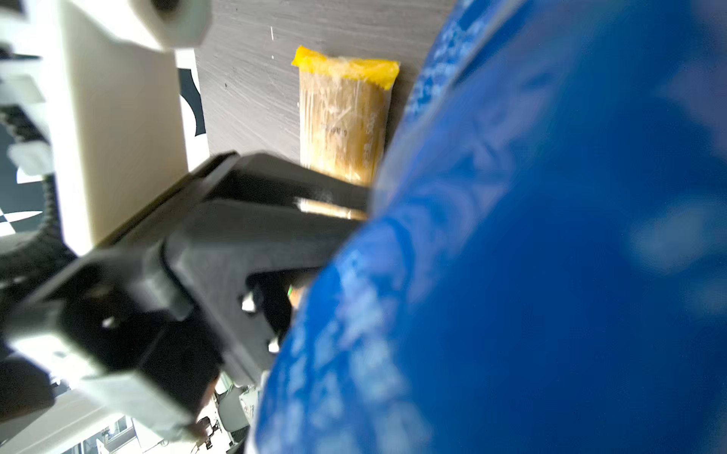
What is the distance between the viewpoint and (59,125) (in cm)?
6.2

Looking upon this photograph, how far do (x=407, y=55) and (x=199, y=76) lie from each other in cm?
40.3

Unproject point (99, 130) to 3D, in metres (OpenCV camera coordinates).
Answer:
(-0.066, -0.025, 0.068)

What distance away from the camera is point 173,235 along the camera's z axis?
2.70 inches

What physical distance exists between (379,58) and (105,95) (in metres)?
0.149

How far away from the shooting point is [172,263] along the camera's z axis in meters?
0.067

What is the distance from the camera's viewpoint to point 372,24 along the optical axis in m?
0.164

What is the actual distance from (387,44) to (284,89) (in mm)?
128

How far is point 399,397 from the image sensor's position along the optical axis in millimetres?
49

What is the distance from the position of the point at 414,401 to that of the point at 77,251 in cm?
9.3

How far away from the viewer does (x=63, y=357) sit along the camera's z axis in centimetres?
6.1

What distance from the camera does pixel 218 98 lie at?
0.379 m

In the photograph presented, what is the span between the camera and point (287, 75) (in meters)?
0.243

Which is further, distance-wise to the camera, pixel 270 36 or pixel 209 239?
pixel 270 36

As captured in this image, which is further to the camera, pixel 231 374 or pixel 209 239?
pixel 231 374

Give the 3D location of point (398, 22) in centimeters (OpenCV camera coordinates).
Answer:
(3.0, -11.5, 15.1)

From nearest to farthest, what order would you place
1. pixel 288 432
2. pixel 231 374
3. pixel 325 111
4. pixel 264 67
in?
pixel 288 432 < pixel 231 374 < pixel 325 111 < pixel 264 67

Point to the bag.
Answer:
[551,235]
